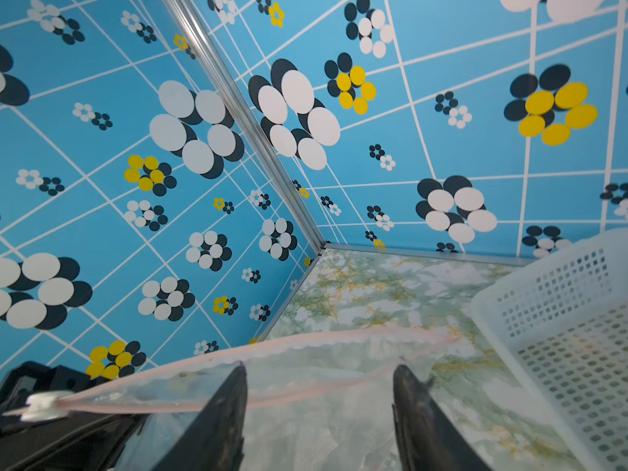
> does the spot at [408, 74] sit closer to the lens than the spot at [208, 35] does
yes
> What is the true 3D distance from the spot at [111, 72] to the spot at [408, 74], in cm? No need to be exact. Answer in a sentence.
The straight-line distance between the spot at [111, 72] and the spot at [408, 74] is 57 centimetres.
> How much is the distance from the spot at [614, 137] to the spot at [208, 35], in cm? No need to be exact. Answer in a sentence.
The real-world distance between the spot at [614, 137] and the spot at [208, 35] is approximately 79 centimetres.
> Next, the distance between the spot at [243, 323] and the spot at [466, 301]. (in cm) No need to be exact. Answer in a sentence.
The Euclidean distance from the spot at [243, 323] to the spot at [466, 301] measures 57 centimetres.
